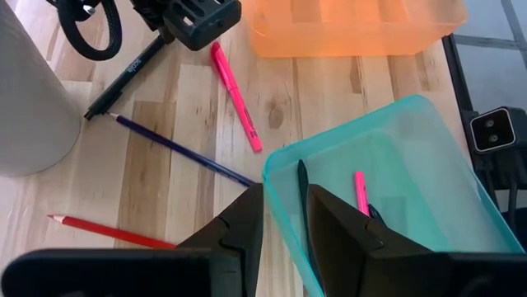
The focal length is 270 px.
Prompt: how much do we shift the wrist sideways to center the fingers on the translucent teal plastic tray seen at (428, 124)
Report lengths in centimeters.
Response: right by 15.8

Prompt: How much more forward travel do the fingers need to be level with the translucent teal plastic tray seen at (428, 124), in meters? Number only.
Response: 0.172

